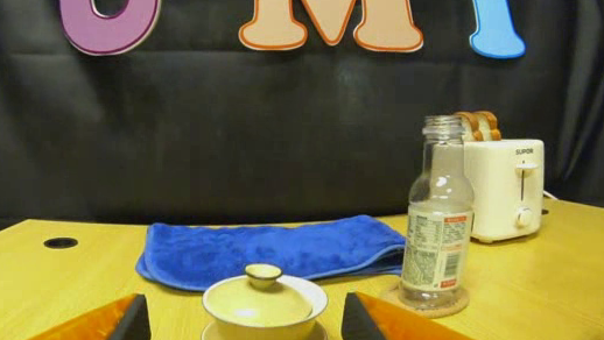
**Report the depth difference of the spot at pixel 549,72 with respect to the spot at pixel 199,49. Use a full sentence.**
Relative to the camera, the spot at pixel 549,72 is deeper than the spot at pixel 199,49 by 12.4 centimeters.

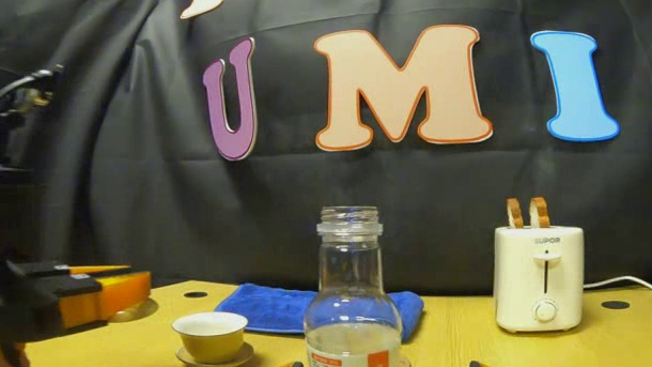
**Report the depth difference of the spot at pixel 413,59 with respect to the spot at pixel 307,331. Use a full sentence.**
Relative to the camera, the spot at pixel 413,59 is deeper than the spot at pixel 307,331 by 48.0 centimeters.

